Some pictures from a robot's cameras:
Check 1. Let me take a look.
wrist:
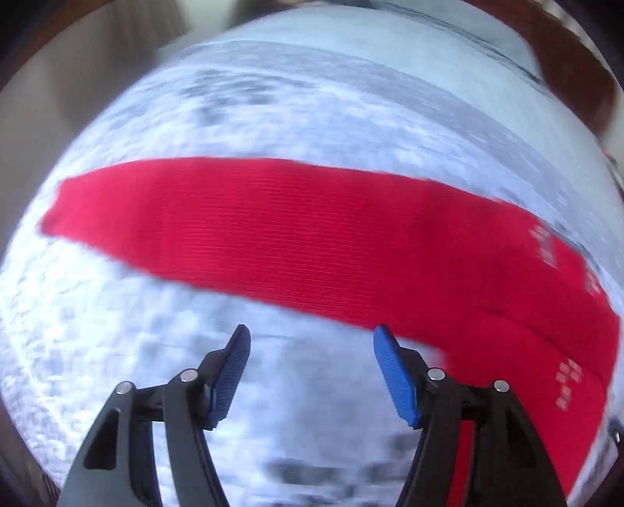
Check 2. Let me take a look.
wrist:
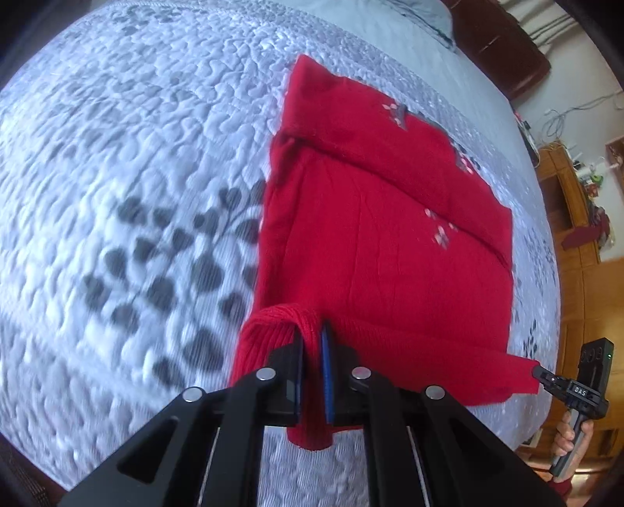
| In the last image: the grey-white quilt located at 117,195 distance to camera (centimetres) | 12 |
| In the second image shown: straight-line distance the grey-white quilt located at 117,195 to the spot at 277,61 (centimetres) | 25 |
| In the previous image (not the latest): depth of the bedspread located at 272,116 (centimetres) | 22 |
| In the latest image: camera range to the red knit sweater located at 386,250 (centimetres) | 21 |
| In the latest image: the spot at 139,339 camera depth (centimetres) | 11 |
